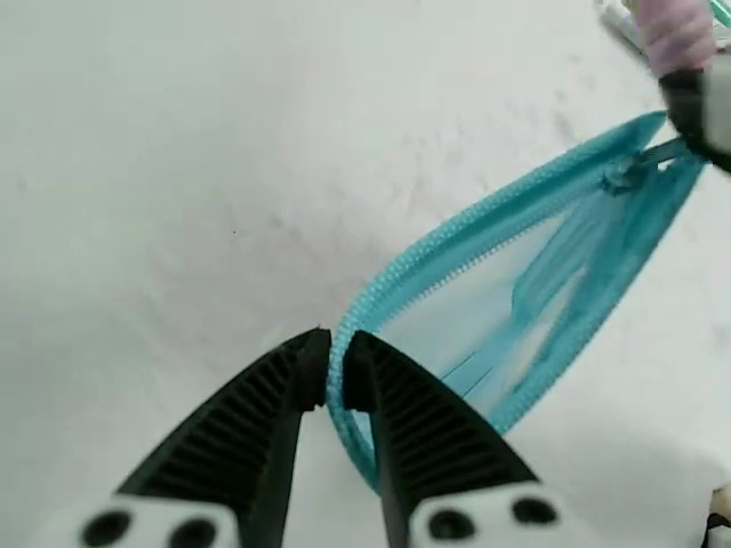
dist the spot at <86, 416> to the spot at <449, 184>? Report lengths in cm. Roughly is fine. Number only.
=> 26
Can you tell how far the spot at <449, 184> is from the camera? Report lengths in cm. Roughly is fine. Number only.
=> 32
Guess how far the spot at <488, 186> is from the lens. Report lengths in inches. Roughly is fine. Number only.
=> 12
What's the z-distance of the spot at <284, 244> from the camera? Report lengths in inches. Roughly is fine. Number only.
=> 13
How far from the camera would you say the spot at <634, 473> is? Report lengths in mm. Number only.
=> 291
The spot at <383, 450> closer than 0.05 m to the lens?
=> No.
